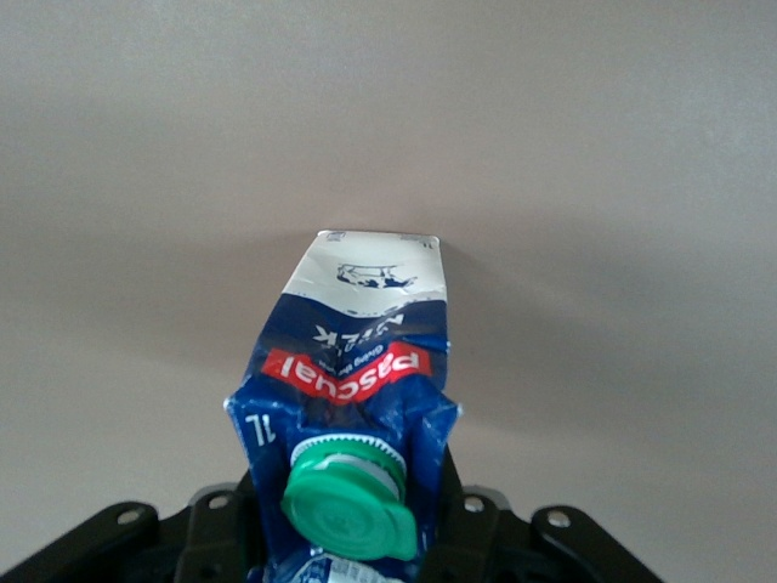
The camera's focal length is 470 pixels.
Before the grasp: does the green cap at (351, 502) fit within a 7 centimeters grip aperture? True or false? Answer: true
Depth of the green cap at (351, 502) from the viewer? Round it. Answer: The depth is 11 centimeters.
